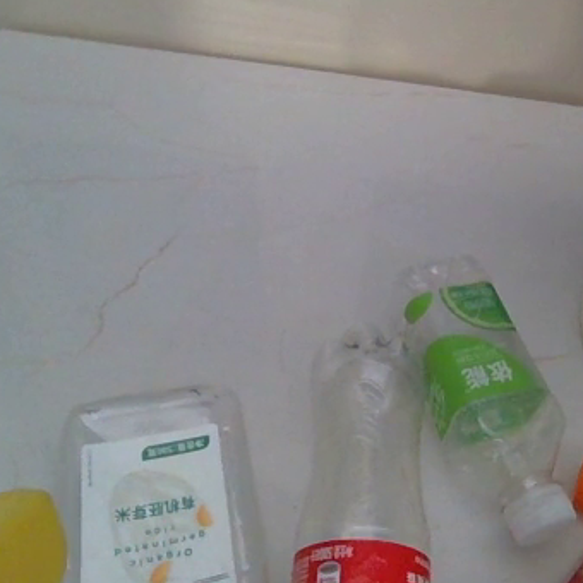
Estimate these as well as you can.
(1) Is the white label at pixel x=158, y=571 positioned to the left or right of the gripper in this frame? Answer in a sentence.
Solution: In the photo, the white label at pixel x=158, y=571 is found to the left of the gripper.
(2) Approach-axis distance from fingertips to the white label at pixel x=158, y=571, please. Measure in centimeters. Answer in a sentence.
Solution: The fingertips would draw even with the white label at pixel x=158, y=571 after a forward move of 12.3 centimeters.
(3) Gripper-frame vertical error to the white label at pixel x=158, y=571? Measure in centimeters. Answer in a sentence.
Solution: The TCP, moving up or down in the gripper frame to center on the white label at pixel x=158, y=571, needs to go 15.6 centimeters down.
